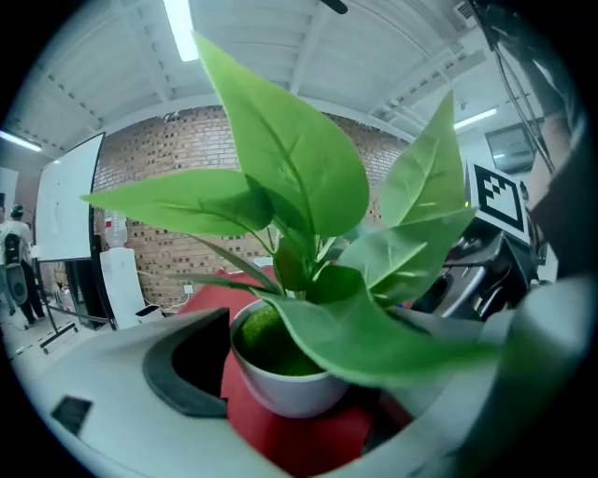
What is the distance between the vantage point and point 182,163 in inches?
52.49

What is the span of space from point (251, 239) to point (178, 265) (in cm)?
93.6

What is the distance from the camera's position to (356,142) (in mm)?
2030

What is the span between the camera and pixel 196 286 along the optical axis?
4.548 feet

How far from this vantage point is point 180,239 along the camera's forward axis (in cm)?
134.7

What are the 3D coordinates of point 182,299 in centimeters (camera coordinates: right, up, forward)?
(-141.0, -77.9, 133.7)

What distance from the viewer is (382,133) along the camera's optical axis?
224.8cm

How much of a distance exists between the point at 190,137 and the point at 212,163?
0.557 meters

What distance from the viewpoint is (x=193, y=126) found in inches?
53.03

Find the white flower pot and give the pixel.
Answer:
(285,388)

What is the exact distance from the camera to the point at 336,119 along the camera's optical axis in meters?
1.935

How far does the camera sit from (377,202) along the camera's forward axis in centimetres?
212.2

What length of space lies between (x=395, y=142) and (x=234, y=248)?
3579mm

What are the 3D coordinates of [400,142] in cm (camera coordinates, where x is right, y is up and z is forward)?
(220.7, 203.8, 242.0)
